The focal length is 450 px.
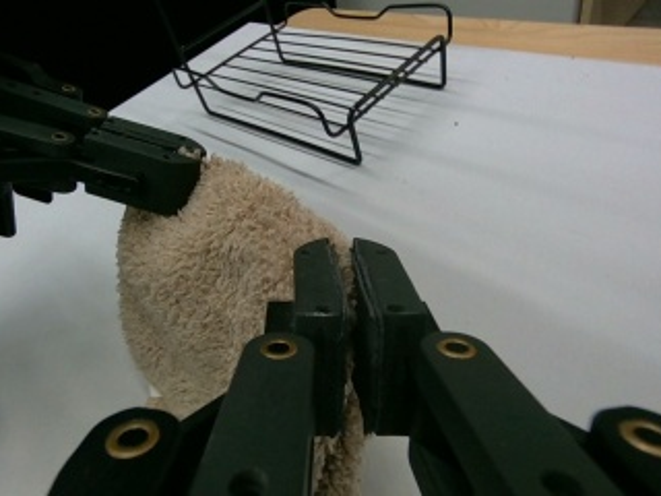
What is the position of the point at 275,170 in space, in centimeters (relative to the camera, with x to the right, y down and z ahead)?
(-4.2, -5.9, 34.3)

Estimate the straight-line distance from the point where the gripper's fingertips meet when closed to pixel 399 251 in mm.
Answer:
150

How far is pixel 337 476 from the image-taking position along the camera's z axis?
9.4 cm

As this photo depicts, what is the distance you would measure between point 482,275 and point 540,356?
50mm

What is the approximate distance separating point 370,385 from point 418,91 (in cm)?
33.4

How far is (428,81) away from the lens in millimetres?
369

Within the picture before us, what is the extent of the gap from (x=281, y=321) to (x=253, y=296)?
3.9 cm

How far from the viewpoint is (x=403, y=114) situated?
35.2 cm

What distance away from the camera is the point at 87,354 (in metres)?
0.26

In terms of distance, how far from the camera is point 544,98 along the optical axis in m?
0.32

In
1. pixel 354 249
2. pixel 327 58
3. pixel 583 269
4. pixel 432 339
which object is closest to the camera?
pixel 432 339

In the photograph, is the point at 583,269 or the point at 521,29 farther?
the point at 521,29

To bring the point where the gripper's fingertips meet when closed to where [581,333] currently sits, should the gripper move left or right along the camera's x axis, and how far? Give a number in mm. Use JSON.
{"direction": "right", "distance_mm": 107}

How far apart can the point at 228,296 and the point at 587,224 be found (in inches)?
7.80

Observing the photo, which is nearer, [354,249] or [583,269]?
[354,249]

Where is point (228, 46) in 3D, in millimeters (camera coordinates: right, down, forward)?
(-128, -251, 550)

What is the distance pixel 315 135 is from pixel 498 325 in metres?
0.22

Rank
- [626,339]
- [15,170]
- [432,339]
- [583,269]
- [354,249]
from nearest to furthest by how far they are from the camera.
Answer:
1. [432,339]
2. [354,249]
3. [15,170]
4. [626,339]
5. [583,269]

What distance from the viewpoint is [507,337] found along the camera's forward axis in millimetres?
208

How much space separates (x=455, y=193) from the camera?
0.28 m

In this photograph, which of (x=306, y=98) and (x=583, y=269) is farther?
(x=306, y=98)

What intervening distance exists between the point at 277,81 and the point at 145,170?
0.32 metres

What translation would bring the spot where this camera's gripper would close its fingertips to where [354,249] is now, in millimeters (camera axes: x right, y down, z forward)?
(4, -6, 4)

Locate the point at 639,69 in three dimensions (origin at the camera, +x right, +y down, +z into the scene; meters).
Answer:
(0.212, -0.123, 0.320)

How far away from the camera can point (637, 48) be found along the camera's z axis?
36.9cm

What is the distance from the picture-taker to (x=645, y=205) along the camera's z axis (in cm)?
24.1

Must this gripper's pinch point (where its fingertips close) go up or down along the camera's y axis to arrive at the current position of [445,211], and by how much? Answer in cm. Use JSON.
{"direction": "up", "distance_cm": 2.8}
